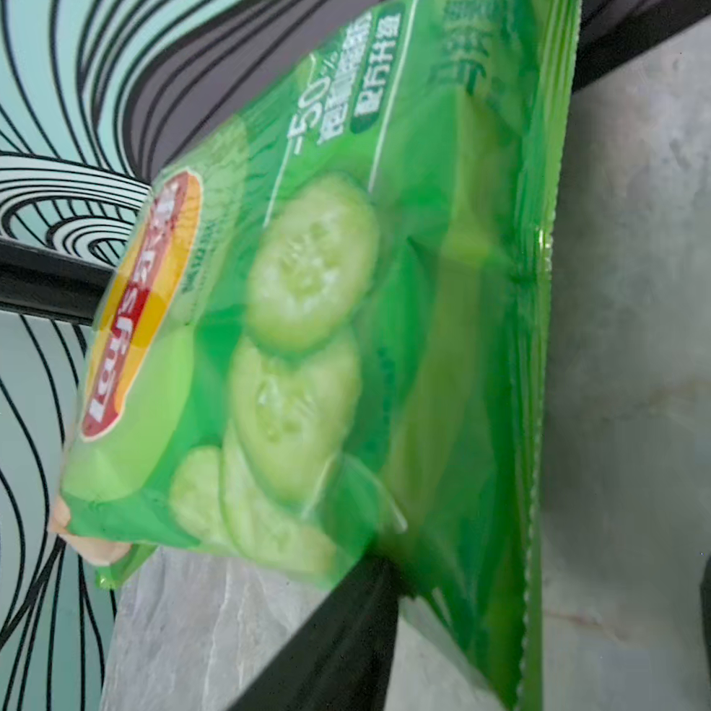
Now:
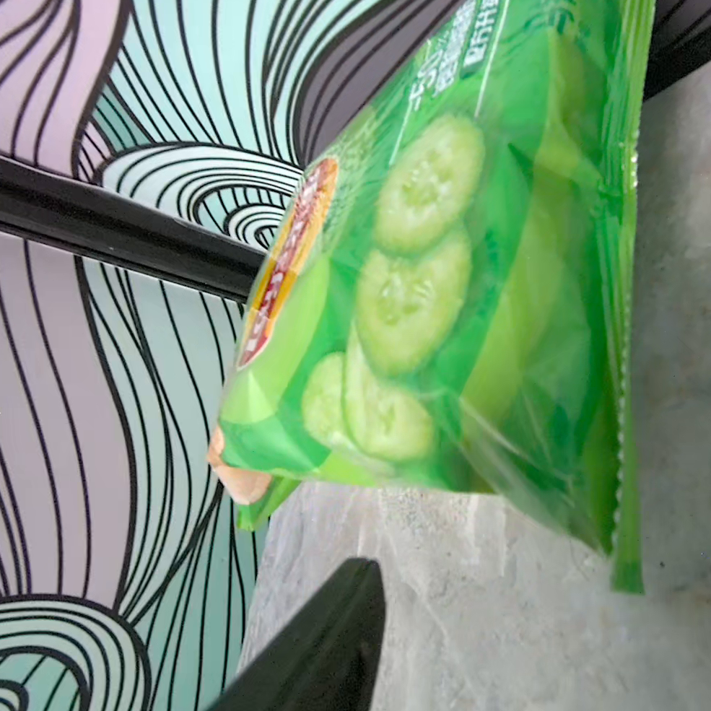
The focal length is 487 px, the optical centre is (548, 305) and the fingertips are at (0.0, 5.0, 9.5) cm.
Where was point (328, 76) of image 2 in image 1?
[161, 87]
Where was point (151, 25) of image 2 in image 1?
out of view
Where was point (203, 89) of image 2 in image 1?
out of view
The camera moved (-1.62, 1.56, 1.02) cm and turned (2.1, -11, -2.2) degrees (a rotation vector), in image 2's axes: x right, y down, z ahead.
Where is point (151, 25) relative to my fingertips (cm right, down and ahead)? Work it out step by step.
In image 1: out of view, so can't triangulate
Depth by eye ≈ 20.8 cm
Right of the camera ≈ -17.0 cm
Down from the camera ≈ -11.2 cm
From the fingertips = (right, down, depth) − fingertips = (-17.0, -11.2, 20.8) − (0.0, 5.0, 9.5) = (-17.0, -16.2, 11.3) cm
If I closed now, would that point be between the fingertips? no
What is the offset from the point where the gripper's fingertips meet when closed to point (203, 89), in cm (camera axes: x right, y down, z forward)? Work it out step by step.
In image 1: out of view, so can't triangulate
Depth by eye ≈ 23.6 cm
Right of the camera ≈ -16.7 cm
Down from the camera ≈ -9.8 cm
From the fingertips = (right, down, depth) − fingertips = (-16.7, -9.8, 23.6) − (0.0, 5.0, 9.5) = (-16.7, -14.8, 14.1) cm
If I closed now, would that point be between the fingertips? no
